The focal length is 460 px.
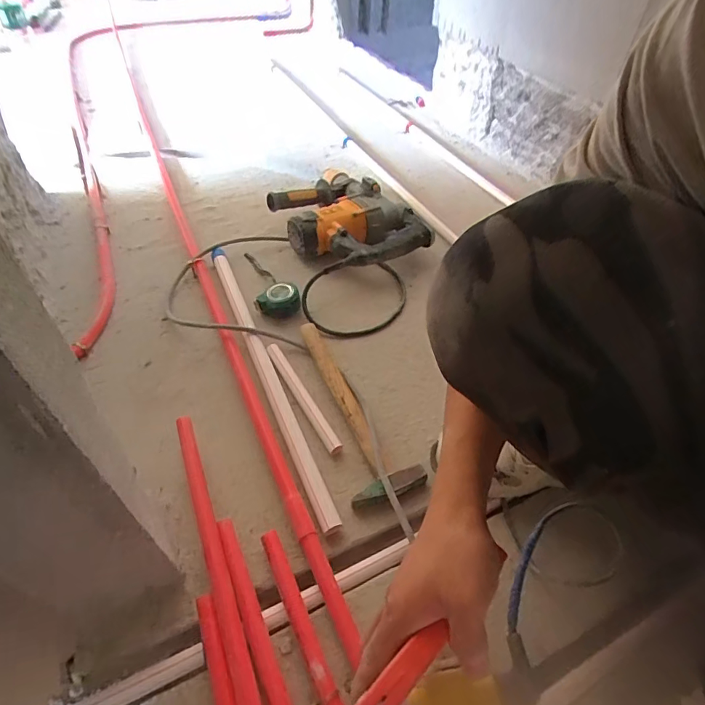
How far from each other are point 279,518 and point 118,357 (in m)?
0.385

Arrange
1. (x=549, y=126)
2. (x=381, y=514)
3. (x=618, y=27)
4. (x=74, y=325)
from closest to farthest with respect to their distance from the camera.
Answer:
1. (x=381, y=514)
2. (x=74, y=325)
3. (x=618, y=27)
4. (x=549, y=126)

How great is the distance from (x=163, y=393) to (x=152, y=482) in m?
0.152

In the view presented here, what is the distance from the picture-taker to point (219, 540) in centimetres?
50.7

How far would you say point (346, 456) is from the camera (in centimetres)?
62.0

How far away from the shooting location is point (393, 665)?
31.0 centimetres

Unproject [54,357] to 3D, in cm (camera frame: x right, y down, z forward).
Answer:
(-21.2, 0.3, 32.6)

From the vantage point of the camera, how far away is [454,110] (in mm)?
1339

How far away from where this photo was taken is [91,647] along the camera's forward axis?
0.453 m

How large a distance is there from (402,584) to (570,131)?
42.90 inches

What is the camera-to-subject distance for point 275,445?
631mm

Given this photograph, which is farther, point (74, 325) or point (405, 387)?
point (74, 325)

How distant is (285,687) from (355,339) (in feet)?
1.550

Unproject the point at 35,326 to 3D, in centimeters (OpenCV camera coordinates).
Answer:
(-21.3, -1.7, 30.8)

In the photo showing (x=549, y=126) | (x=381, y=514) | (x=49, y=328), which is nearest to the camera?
(x=49, y=328)

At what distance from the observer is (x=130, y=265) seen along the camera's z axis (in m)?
0.893

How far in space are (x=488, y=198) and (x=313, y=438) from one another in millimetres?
846

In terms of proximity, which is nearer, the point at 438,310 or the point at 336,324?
the point at 438,310

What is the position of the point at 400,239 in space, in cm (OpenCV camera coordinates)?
(8.9, -21.2, 86.1)

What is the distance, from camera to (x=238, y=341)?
73.4cm

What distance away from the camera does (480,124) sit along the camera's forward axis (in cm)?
129.4

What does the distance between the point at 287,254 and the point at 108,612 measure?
0.641m

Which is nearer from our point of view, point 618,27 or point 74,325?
point 74,325
